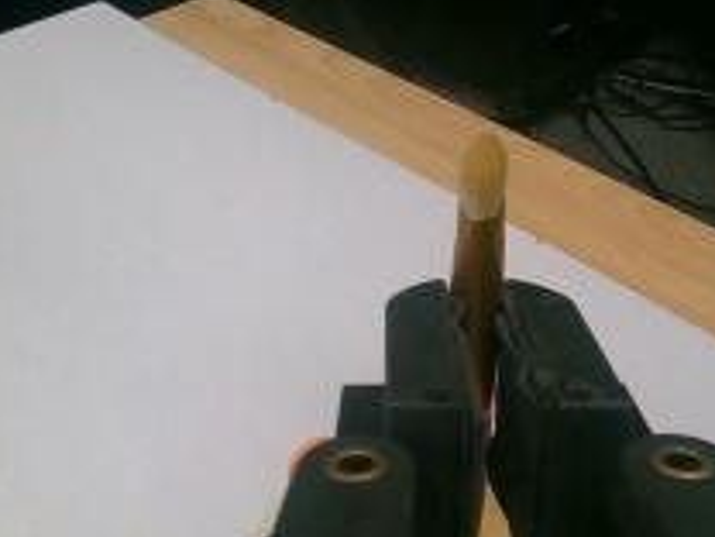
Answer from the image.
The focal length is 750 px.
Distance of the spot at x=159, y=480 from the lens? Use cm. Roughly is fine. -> Around 28 centimeters.
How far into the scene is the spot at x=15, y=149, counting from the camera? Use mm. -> That's 436 millimeters.
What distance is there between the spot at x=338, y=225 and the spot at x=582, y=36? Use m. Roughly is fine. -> Looks like 1.50 meters.
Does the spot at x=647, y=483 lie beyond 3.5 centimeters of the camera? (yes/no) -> Yes.
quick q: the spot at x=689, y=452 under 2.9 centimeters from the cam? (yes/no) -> No.
